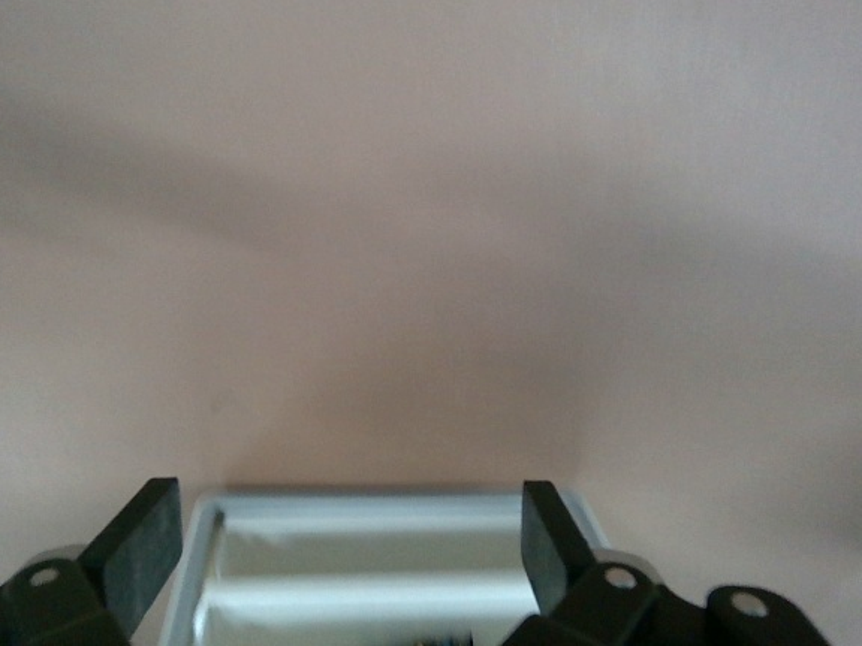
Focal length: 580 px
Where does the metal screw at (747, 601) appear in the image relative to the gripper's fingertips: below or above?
Below
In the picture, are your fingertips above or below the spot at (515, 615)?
Above
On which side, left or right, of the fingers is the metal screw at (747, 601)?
Right
